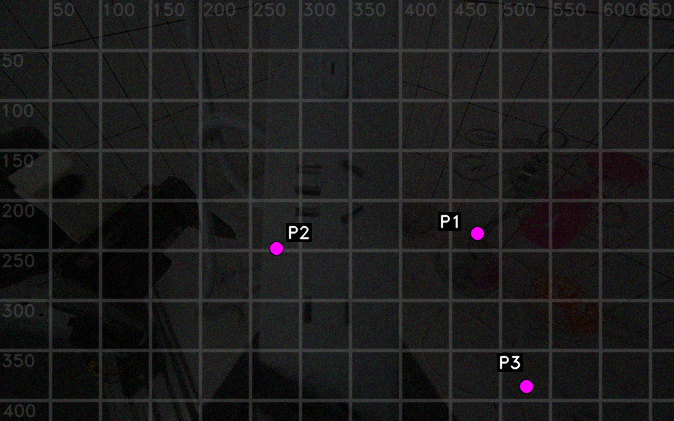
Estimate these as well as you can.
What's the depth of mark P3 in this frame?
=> 16.5 inches
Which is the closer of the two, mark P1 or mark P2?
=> mark P2
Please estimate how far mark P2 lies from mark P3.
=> 22.8 inches
